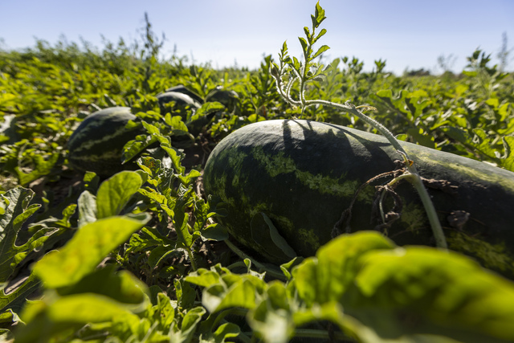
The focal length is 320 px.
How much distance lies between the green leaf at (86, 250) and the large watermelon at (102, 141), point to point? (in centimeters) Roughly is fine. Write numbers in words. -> Sixty-seven centimetres.
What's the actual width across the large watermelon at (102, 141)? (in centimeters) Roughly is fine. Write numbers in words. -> Twenty-one centimetres.
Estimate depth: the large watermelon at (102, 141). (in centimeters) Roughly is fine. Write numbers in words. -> Eighty-two centimetres.
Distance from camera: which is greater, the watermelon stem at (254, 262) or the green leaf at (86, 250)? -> The watermelon stem.
